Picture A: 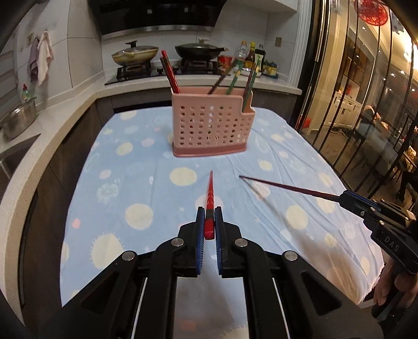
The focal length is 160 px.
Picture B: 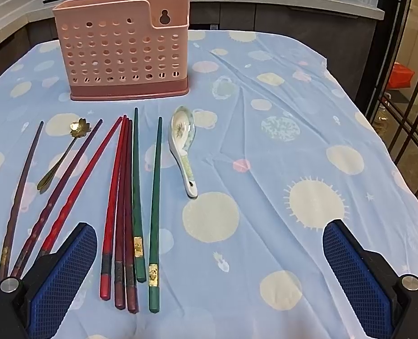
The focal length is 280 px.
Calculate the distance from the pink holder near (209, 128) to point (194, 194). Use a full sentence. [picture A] The direct distance between the pink holder near (209, 128) and point (194, 194) works out to 14.0 cm.
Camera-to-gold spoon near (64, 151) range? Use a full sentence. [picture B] The gold spoon near (64, 151) is at a depth of 30.3 cm.
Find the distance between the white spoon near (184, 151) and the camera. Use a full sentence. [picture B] Looking through the camera, the white spoon near (184, 151) is about 30.5 cm away.
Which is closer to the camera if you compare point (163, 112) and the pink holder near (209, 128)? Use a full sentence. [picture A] Between point (163, 112) and the pink holder near (209, 128), the one closer to the camera is the pink holder near (209, 128).
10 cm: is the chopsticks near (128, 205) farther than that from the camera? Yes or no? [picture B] yes
